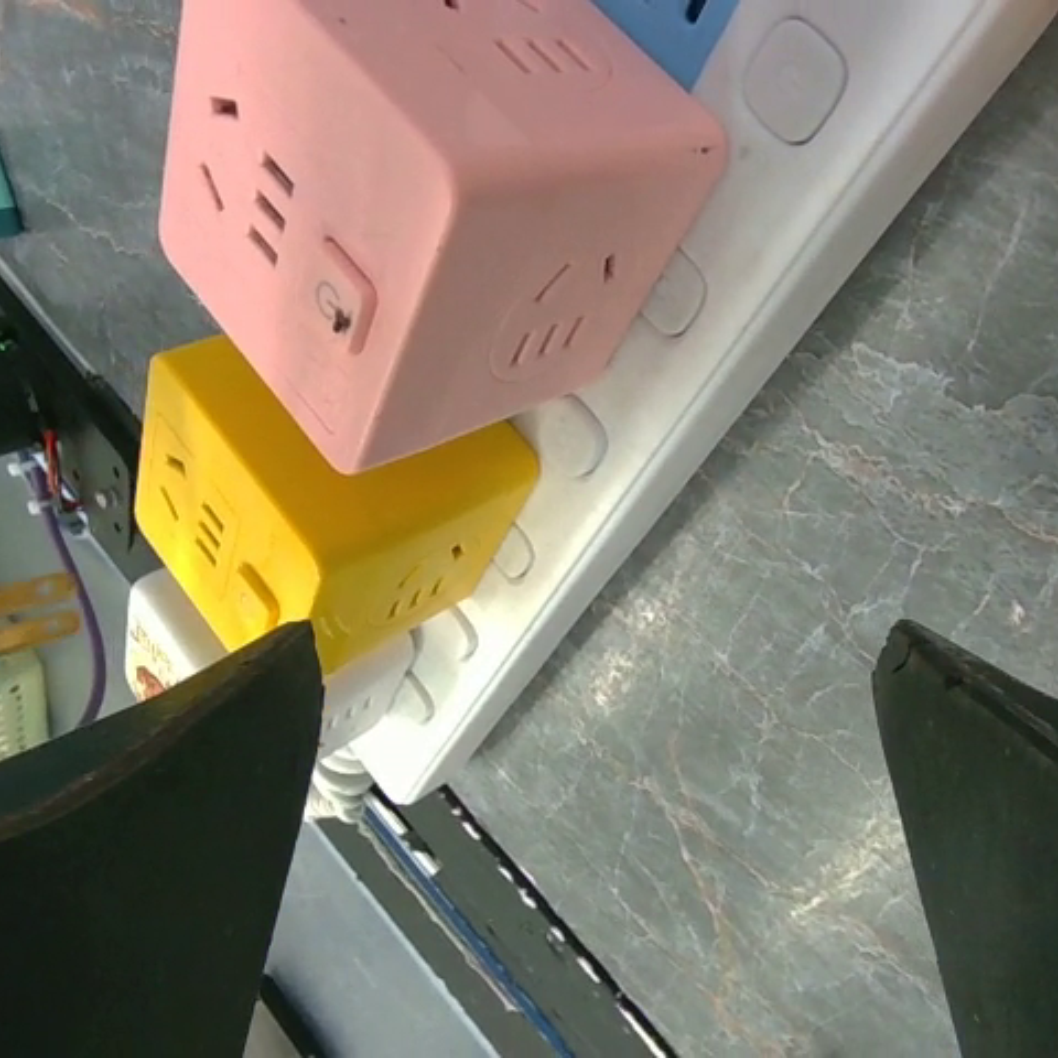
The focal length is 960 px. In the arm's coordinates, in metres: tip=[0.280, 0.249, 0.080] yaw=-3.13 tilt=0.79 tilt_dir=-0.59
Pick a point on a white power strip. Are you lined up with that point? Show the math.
White power strip: pixel (843, 87)
Going straight down, the gripper lands at: (828, 487)
Error right in the image ~ 0.011 m
Error up in the image ~ 0.078 m
Image right, in the arm's axes = (cos(yaw), sin(yaw)) = (cos(-3.13), sin(-3.13)) = (-1.000, -0.012)
Image up, in the arm's axes = (-sin(yaw), cos(yaw)) = (0.012, -1.000)
Move = error right * image right + error up * image up = 0.011 * (-1.000, -0.012) + 0.078 * (0.012, -1.000) = (-0.010, -0.078) m
Target = tip + move = (0.280, 0.249) + (-0.010, -0.078) = (0.270, 0.171) m
Length of the move = sqrt((-0.010)**2 + (-0.078)**2) = 0.079 m
Lined up (within 0.02 m)? 0.079 >= 0.02, so no
